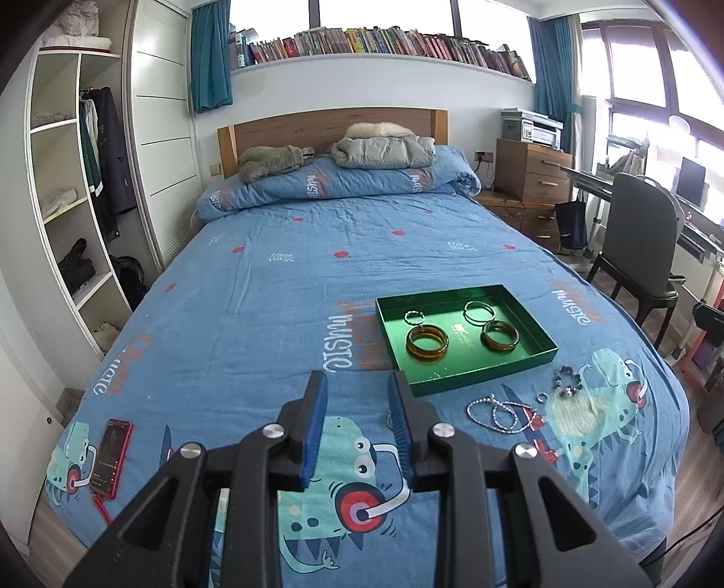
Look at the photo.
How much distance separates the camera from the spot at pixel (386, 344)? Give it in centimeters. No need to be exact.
Close to 48 centimeters.
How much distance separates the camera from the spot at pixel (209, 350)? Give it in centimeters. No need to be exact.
Close to 50 centimeters.
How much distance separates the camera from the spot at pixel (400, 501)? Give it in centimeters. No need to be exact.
Close to 28 centimeters.
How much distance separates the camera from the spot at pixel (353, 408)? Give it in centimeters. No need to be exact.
Close to 39 centimeters.
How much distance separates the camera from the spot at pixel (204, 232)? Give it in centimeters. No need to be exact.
Close to 113 centimeters.
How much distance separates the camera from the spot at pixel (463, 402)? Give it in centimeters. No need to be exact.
Close to 38 centimeters.
